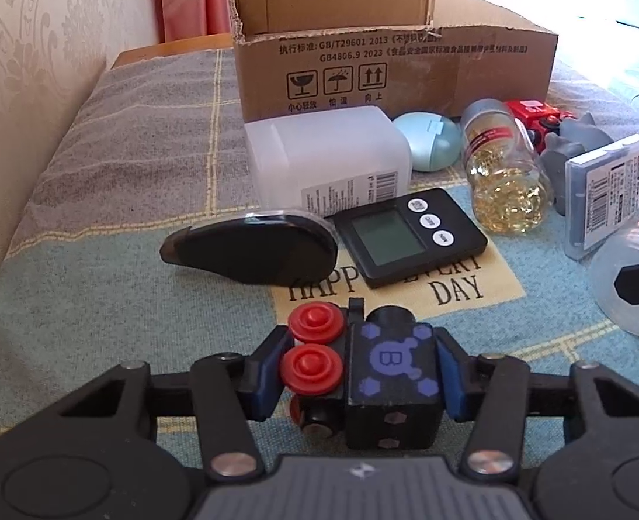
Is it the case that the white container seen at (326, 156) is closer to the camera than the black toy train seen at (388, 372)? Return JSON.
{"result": false}
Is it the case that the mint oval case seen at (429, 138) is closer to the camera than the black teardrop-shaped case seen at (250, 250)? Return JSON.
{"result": false}
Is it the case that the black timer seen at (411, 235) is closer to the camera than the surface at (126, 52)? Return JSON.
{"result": true}
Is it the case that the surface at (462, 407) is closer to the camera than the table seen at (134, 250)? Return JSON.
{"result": true}
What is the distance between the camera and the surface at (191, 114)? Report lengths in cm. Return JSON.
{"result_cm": 32.9}
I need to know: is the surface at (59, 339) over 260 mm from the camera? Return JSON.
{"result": false}
